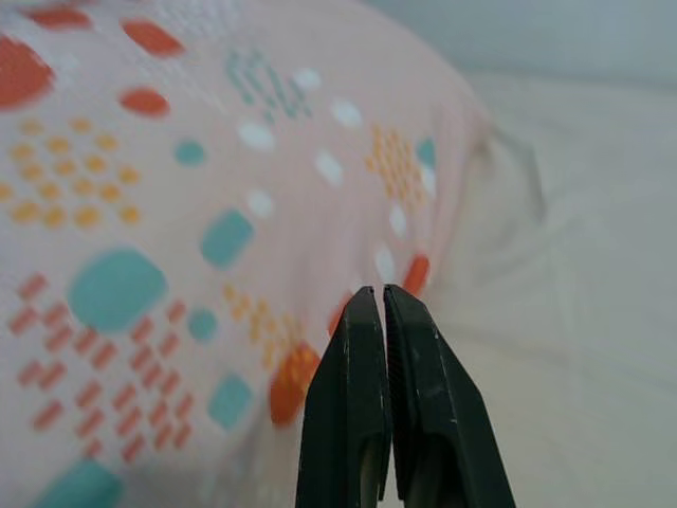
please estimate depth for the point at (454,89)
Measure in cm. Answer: 42.3 cm
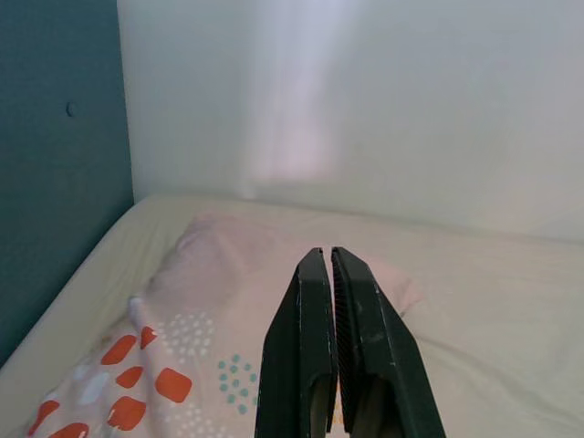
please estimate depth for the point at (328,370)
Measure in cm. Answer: 6.8 cm
